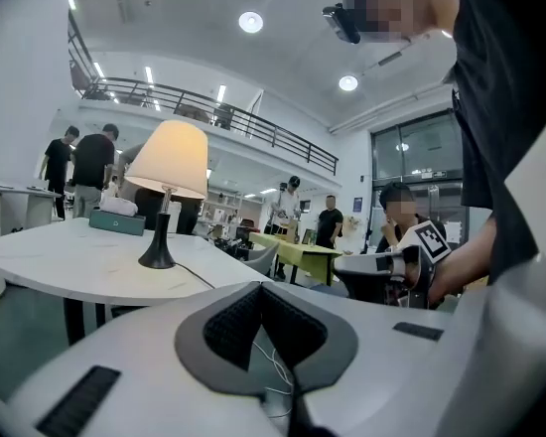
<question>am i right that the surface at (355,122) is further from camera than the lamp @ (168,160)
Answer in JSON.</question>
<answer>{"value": true}</answer>
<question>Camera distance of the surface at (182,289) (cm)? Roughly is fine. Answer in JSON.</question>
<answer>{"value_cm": 24}</answer>
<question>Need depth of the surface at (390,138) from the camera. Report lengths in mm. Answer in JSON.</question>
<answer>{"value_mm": 3474}</answer>
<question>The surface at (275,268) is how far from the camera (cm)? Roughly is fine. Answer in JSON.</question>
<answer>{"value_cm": 258}</answer>
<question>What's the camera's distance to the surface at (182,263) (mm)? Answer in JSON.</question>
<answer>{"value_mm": 369}</answer>
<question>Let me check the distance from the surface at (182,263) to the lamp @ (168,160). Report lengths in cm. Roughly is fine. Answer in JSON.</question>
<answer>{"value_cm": 28}</answer>
